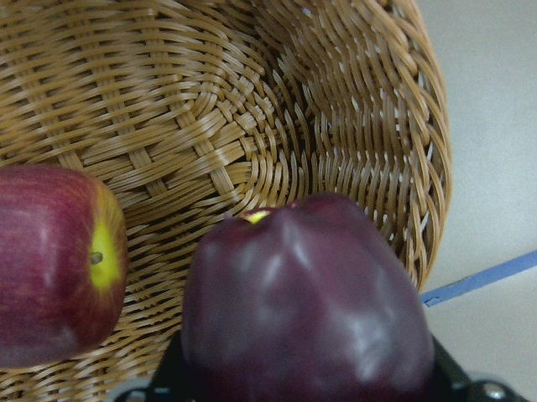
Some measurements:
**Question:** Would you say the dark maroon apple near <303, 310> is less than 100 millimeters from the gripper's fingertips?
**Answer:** yep

